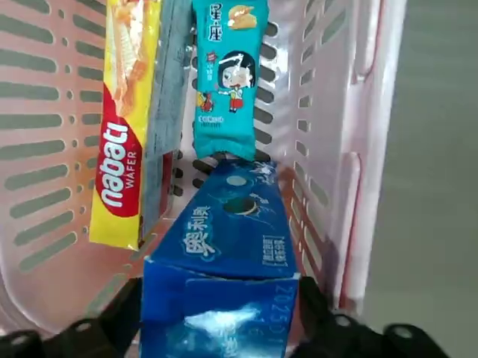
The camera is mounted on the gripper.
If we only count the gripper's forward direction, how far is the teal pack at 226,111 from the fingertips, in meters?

0.08 m ahead.

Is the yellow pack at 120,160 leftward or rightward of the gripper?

It's left for the yellow pack at 120,160.

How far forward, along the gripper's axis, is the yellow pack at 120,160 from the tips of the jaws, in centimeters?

3 cm ahead.

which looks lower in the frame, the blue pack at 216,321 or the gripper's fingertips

In the frame, the blue pack at 216,321 appears lower than the gripper's fingertips.

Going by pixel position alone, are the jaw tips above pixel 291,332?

Yes.

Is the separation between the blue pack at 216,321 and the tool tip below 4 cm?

No

